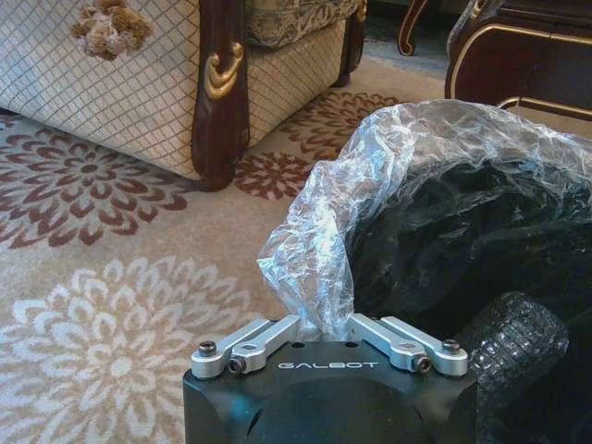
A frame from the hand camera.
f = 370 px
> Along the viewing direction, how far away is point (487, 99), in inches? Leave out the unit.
23.9
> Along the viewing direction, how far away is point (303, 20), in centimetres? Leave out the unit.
83.3
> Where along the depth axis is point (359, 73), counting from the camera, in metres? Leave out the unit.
1.588
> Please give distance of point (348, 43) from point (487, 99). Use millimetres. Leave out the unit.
833
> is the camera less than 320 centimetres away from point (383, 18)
yes
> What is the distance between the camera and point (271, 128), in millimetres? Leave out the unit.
1011
